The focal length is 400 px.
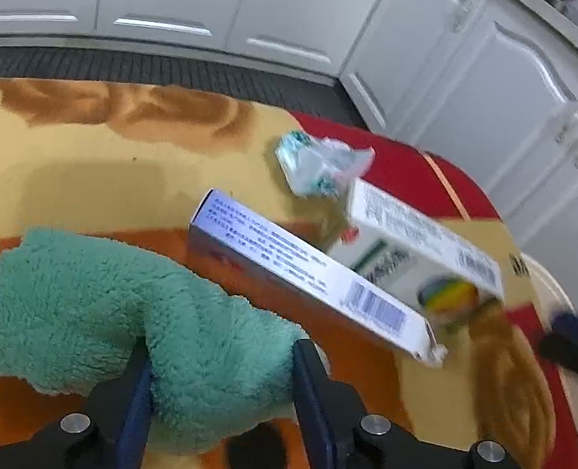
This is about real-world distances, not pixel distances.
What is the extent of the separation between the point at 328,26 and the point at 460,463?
1468 millimetres

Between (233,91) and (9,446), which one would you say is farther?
(233,91)

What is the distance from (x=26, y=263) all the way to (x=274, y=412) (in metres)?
0.094

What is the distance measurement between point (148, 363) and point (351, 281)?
8.2 cm

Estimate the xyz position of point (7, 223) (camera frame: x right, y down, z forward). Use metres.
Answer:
(-0.133, -0.007, 0.155)

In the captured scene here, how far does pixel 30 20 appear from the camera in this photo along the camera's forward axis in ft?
3.092

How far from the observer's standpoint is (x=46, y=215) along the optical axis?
0.166m

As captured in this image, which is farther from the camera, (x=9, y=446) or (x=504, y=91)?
(x=504, y=91)

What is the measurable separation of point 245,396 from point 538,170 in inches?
34.56

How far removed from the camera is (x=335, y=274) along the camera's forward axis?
0.491 feet

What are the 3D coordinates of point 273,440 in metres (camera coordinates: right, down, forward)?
(-0.004, 0.084, 0.148)

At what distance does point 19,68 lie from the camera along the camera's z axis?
936 mm

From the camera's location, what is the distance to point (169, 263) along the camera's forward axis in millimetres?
123

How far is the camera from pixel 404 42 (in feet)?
3.729

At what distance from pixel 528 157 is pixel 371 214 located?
797mm

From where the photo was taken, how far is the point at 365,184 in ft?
0.616

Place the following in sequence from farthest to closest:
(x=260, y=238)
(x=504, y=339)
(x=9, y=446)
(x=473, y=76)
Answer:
(x=473, y=76), (x=504, y=339), (x=260, y=238), (x=9, y=446)

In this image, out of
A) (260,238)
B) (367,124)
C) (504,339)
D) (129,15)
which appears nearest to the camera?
(260,238)

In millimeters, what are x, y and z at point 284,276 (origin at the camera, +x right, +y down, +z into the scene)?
(-2, 15, 143)

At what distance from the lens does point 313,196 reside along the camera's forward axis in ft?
0.797

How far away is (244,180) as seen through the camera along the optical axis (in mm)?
232

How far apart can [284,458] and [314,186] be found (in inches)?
5.89

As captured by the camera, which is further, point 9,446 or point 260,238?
point 260,238
